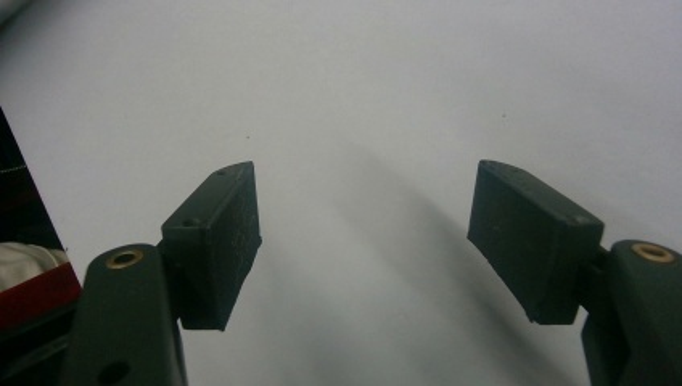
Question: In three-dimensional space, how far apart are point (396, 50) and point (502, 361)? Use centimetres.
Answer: 13.7 centimetres

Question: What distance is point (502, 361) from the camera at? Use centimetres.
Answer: 10.9 centimetres

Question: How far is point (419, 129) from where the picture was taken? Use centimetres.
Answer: 14.9 centimetres

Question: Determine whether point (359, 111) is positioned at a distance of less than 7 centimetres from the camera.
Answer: nope

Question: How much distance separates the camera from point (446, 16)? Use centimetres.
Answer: 16.7 centimetres

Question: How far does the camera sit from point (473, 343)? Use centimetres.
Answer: 11.4 centimetres

